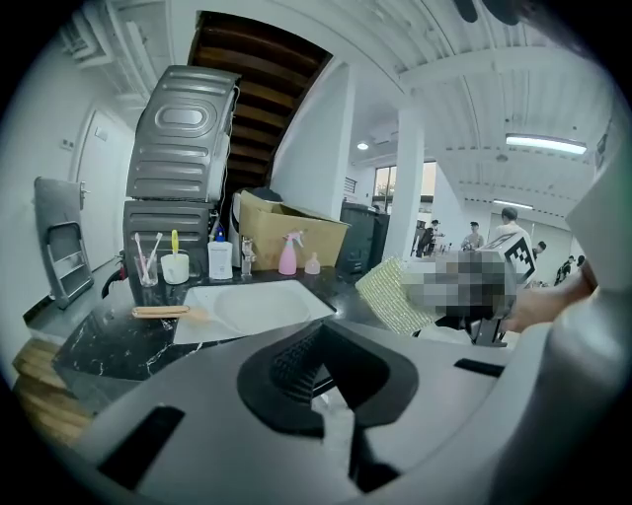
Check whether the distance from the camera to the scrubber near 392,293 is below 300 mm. yes
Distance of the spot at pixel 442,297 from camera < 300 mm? yes
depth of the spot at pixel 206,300 I'd estimate 469 mm.
